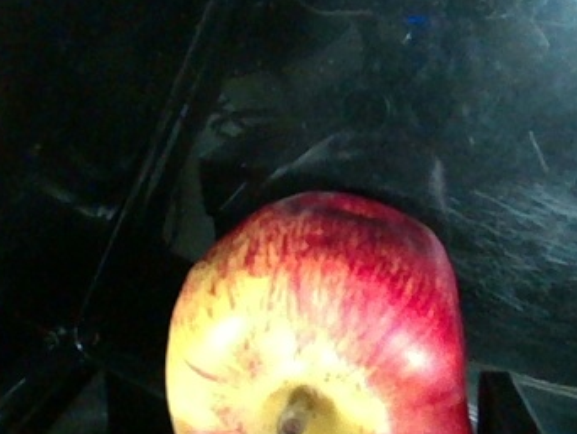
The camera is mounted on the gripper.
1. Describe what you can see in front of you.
A red and yellow apple sits at the bottom of the view, with its stem end showing near the lower edge. Around it is a shiny, dark surface marked with scratches and reflections, with a ridge or edge running along the left side.
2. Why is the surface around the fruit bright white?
It isn't white; it's black.
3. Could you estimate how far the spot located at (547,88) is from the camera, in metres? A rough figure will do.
0.16 m
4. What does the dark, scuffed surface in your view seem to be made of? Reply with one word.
Plastic
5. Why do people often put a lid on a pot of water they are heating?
A lid traps heat, so the water boils sooner and less energy is wasted.
